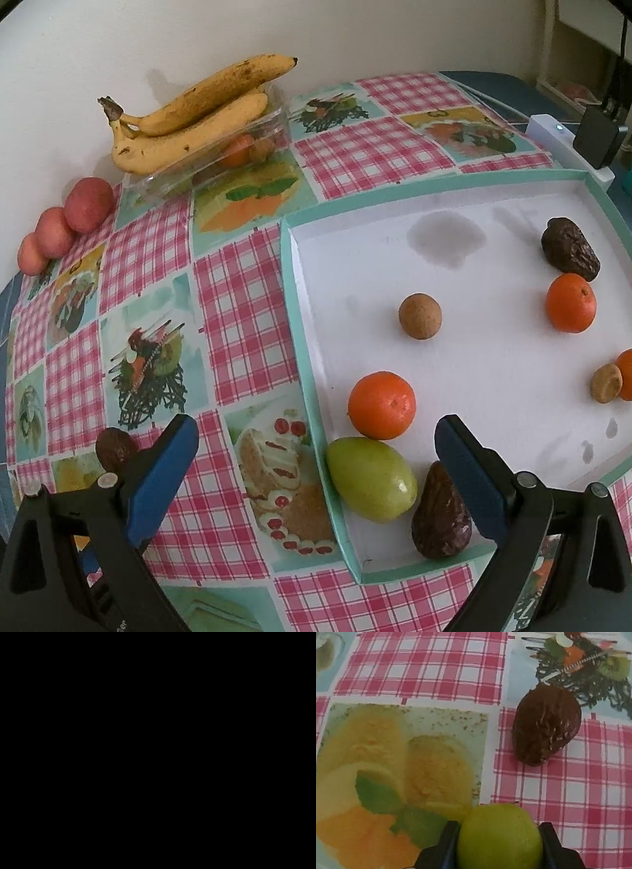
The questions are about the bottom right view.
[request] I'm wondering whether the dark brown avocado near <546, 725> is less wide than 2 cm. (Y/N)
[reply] N.
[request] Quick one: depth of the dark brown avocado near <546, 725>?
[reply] 12.0 cm.
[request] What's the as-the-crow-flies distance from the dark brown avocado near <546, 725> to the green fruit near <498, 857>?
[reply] 6.8 cm.
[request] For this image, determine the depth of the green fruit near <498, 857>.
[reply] 8.9 cm.
